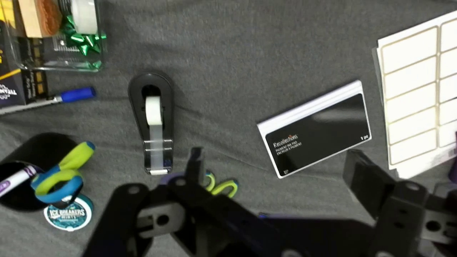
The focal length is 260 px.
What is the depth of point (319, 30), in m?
0.42
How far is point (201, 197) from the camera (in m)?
0.10
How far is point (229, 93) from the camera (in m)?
0.44
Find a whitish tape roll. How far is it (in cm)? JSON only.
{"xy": [84, 15], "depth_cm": 30.9}
